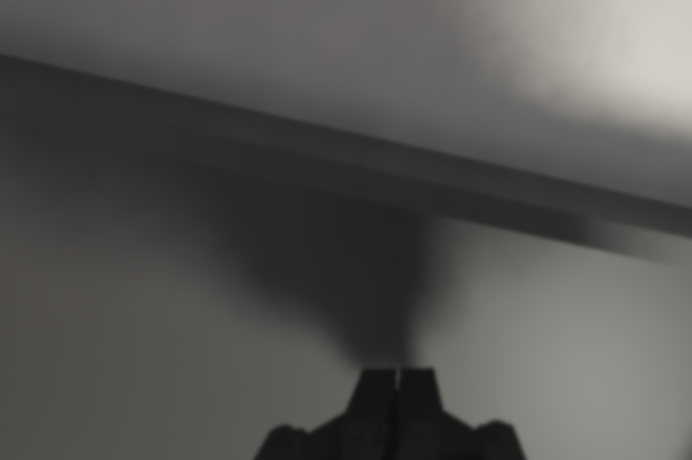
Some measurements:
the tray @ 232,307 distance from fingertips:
0.052 metres.
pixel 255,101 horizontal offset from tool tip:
Left 0.033 metres.
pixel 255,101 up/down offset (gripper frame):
Up 0.072 metres.
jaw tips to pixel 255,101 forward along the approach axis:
0.016 metres.
